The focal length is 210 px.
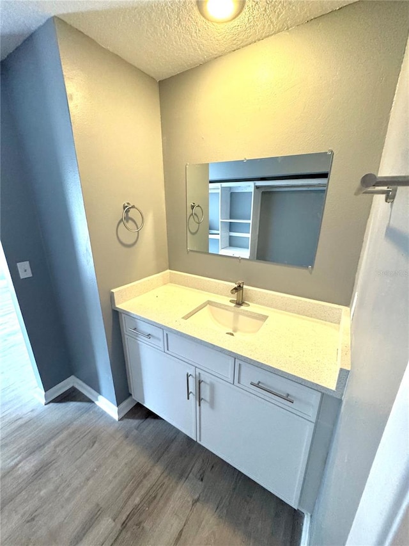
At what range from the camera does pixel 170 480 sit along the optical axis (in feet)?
4.12

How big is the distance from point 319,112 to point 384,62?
258mm

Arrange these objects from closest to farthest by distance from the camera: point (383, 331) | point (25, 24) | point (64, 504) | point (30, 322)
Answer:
point (383, 331)
point (25, 24)
point (64, 504)
point (30, 322)

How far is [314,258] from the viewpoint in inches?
47.8

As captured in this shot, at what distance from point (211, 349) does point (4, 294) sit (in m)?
4.24

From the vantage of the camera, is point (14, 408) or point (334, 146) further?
point (14, 408)

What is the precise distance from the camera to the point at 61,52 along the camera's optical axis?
0.99 metres

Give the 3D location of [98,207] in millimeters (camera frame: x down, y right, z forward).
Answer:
(-374, -611, 1231)

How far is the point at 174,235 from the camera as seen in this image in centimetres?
169

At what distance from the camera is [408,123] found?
1.69 feet

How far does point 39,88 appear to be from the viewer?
1.12m

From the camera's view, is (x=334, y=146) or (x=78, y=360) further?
(x=78, y=360)

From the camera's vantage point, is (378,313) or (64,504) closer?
(378,313)

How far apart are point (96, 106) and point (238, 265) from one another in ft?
3.99

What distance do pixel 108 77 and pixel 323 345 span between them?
1.80m

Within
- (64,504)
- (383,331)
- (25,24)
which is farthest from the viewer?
(64,504)

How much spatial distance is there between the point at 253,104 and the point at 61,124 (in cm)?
102

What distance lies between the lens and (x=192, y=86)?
1.33 metres

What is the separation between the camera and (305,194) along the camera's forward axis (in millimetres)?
1165

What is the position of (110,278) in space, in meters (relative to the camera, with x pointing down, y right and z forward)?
(0.03, -0.60, 1.37)

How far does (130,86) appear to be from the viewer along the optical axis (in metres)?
1.29

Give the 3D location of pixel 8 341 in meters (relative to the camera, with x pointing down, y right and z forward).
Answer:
(0.78, -2.25, 2.46)

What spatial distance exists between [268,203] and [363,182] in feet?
2.96
